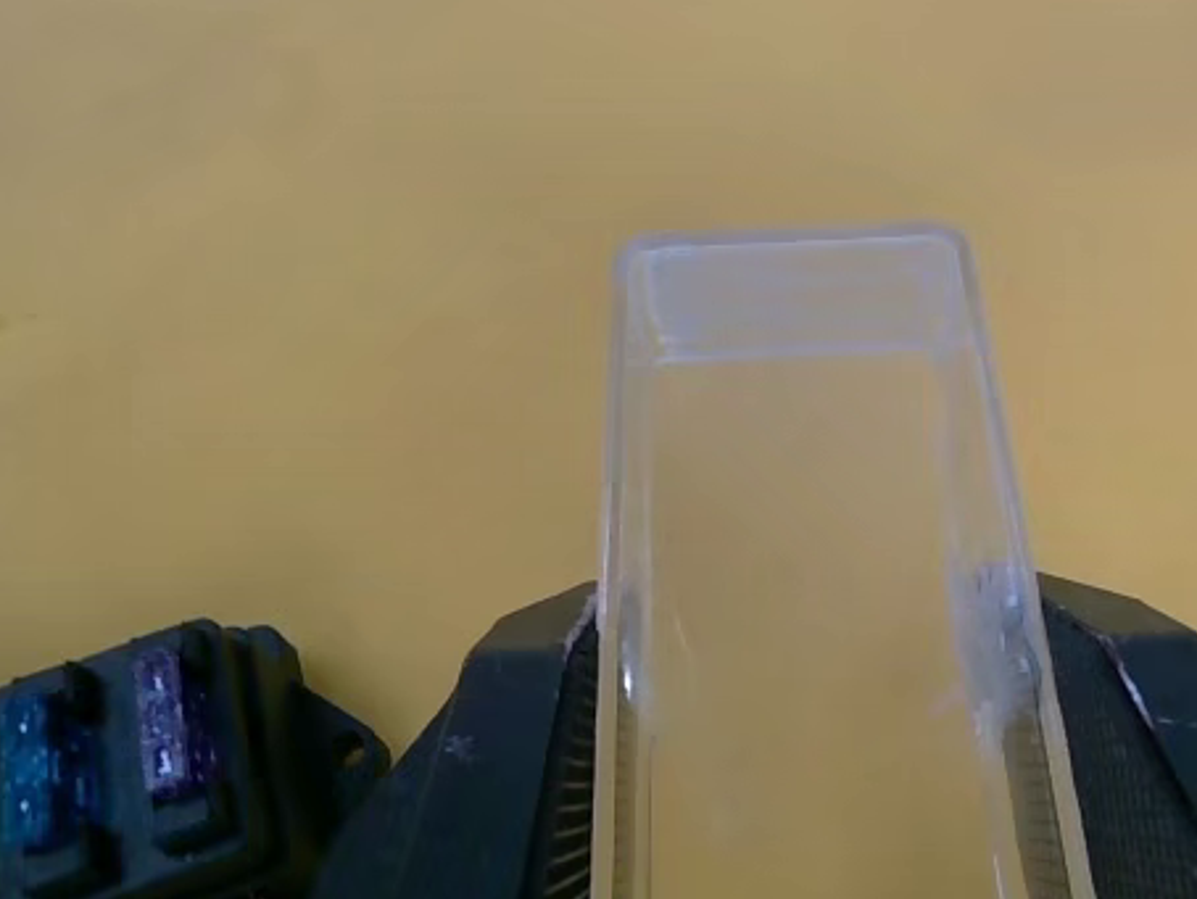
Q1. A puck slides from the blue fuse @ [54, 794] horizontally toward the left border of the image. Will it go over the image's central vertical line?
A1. No

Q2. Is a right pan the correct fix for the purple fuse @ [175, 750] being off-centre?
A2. No

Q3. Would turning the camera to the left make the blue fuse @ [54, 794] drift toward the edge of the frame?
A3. No

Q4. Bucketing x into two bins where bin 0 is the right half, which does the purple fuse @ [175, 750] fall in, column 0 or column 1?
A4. Column 1

